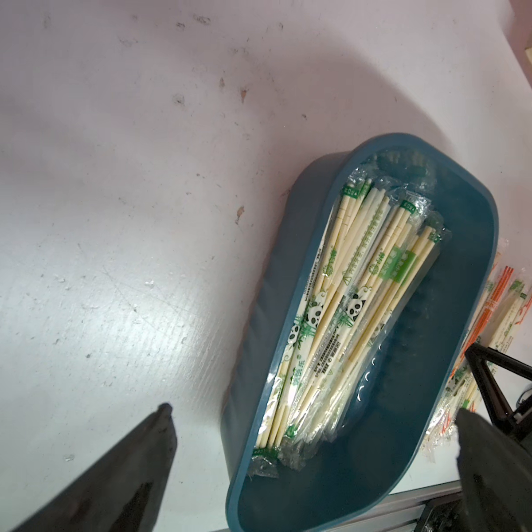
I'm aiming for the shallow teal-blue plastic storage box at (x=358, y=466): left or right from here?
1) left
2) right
2) right
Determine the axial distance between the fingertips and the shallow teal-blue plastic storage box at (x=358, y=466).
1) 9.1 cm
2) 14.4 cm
1) 9.1 cm
